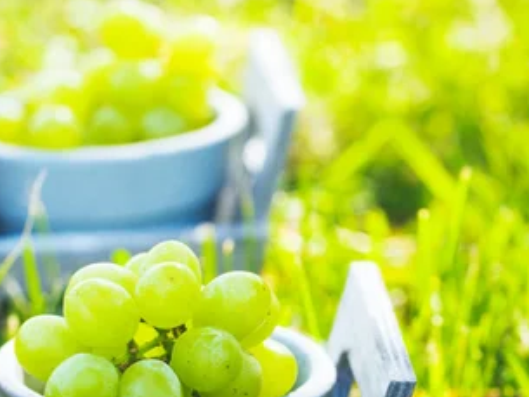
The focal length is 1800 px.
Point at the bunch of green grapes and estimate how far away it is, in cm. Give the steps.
Position in the image: (155, 345)
Edge pixels: (19, 359), (287, 349)
Size in pixels = √((287 - 19)² + (359 - 349)²) = 268 px
Physical size ≈ 7.7 cm
Distance = focal length × physical size / size in pixels = 1800 × 7.7 / 268 = 51.7 cm
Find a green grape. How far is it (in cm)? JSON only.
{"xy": [84, 394], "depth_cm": 50.4}
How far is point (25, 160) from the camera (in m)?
0.697
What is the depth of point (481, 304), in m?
0.679
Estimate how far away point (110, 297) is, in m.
0.513
